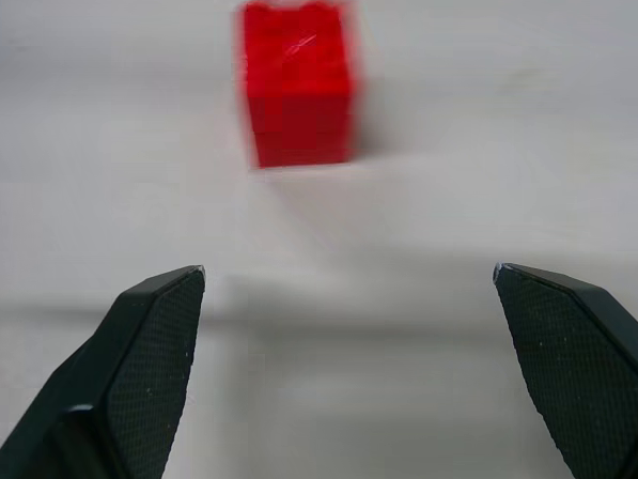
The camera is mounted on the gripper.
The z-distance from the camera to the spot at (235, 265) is 12 cm.
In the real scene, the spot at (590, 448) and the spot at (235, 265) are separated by 9 cm, point to point.
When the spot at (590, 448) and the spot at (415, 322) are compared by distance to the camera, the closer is the spot at (590, 448).
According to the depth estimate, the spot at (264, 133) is 12 cm from the camera.
